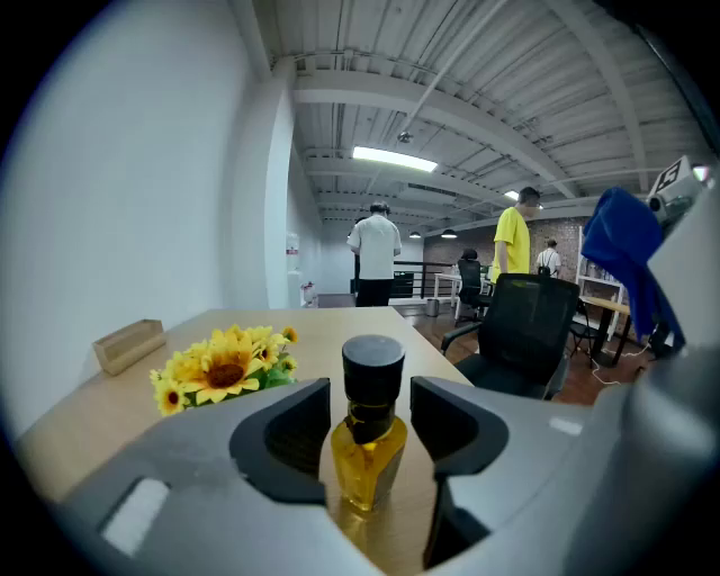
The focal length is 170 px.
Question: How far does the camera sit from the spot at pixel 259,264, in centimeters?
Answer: That's 103.6 cm.

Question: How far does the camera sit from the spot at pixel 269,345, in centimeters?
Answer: That's 19.9 cm.

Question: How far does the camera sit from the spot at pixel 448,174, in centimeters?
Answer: That's 307.6 cm.

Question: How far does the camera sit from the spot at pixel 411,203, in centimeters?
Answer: That's 470.1 cm.

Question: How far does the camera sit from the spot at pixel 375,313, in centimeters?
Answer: That's 81.6 cm.

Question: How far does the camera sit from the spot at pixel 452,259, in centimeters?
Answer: That's 536.2 cm.

